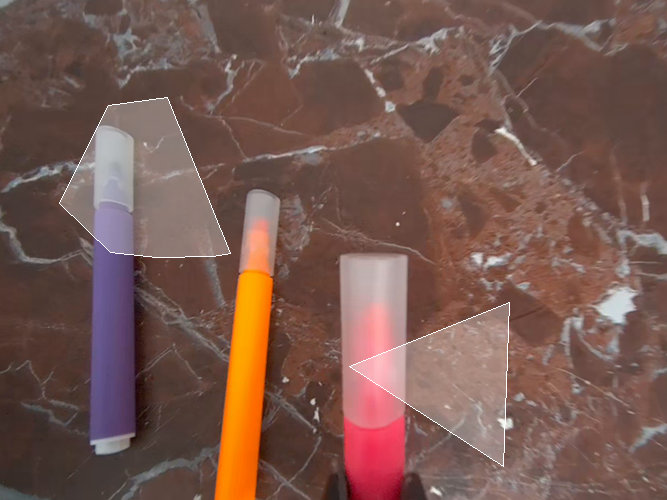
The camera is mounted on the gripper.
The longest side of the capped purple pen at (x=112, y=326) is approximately 137 millimeters.
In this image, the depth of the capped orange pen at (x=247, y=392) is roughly 152 millimeters.
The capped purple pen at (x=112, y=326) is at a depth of 155 millimeters.
